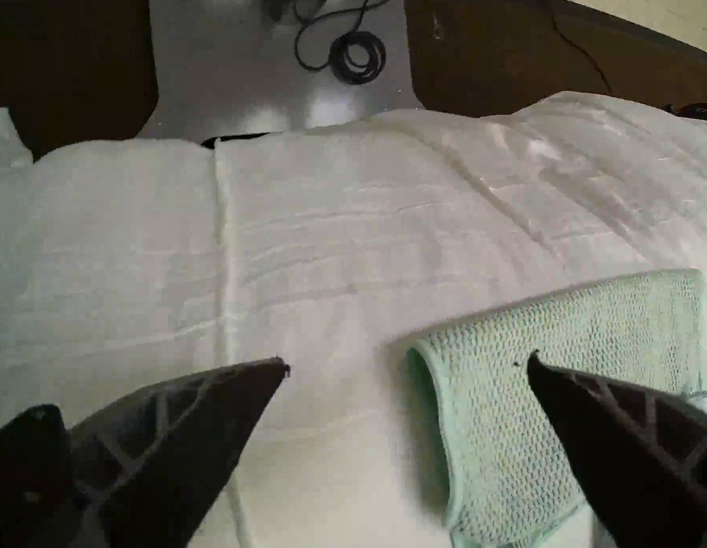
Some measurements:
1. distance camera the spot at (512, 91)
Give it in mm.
1037 mm.
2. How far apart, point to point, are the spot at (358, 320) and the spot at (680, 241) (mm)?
307 mm.
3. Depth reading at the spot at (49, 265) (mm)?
193 mm.
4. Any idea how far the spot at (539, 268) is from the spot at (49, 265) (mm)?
284 mm.
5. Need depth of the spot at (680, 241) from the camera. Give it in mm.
291 mm.
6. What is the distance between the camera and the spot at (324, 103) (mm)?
794 mm.
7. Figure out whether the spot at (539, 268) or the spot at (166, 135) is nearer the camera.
The spot at (539, 268).
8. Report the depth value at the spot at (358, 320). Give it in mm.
194 mm.
